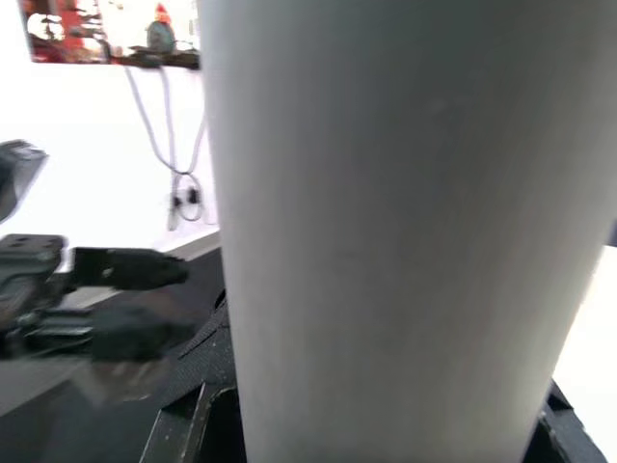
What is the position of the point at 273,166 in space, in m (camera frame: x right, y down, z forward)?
(-0.004, -0.007, 0.045)

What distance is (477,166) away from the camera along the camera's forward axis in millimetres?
39

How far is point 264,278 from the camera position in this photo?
0.052 metres

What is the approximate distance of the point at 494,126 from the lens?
0.038 meters

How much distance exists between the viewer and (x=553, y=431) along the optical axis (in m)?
0.062

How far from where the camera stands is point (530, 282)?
4.6 centimetres

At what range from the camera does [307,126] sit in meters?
0.041

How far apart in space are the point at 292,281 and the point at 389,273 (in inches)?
0.48

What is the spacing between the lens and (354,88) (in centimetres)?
3.8

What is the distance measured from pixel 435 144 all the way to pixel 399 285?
0.054ft

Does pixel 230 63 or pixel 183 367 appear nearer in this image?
pixel 230 63

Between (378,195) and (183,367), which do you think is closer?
(378,195)

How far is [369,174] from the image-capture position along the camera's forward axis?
0.041 m

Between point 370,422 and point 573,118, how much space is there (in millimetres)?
46

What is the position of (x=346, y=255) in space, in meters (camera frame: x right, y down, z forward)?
(0.004, 0.003, 0.045)

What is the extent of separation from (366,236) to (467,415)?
0.031 metres

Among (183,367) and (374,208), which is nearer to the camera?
(374,208)

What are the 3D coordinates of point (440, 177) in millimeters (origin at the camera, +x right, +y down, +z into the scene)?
(14, -5, 40)

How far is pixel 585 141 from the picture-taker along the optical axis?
0.040m

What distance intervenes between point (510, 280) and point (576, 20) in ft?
0.087
